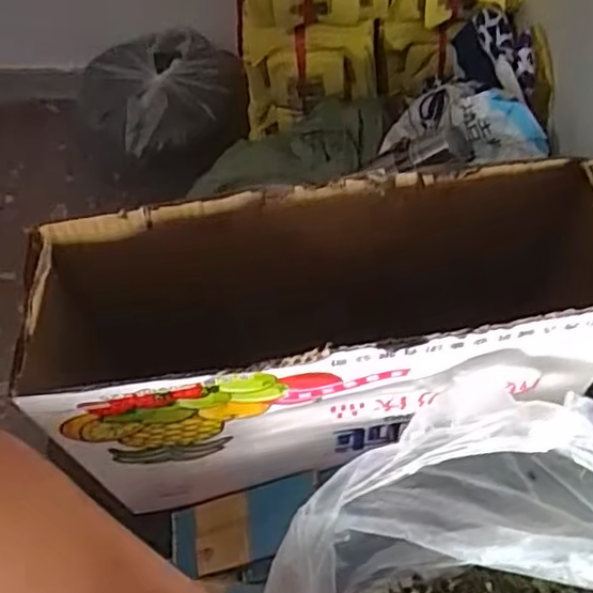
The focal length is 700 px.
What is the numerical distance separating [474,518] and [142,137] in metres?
1.37

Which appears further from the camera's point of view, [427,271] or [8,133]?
[8,133]

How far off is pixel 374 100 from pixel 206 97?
51.7cm

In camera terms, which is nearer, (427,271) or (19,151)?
(427,271)

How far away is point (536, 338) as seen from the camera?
383 millimetres

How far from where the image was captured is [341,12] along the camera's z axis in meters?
1.13

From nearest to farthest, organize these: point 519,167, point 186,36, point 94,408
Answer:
point 94,408 → point 519,167 → point 186,36

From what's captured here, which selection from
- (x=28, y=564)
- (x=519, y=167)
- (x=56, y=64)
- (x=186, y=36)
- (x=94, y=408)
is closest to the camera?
(x=28, y=564)

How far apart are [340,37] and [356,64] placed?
2.19 inches

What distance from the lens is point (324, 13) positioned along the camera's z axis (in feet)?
3.71

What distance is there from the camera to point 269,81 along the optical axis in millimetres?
1264

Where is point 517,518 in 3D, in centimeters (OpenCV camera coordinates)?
(13.2, 13.3, 41.2)

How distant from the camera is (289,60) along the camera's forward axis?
1.21 meters

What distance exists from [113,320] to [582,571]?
1.146ft

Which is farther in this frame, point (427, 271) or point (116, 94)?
point (116, 94)

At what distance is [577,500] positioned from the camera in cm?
42.1

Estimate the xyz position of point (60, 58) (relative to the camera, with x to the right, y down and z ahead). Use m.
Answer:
(-0.622, -0.629, 1.865)

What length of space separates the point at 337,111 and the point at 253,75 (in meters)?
0.17

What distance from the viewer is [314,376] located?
0.39 metres

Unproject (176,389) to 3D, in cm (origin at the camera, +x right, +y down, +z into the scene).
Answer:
(-6.3, 4.9, 37.3)

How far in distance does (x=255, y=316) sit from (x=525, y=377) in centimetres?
20.0

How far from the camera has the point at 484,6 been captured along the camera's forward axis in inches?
42.74

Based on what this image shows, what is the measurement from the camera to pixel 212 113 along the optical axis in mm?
1609
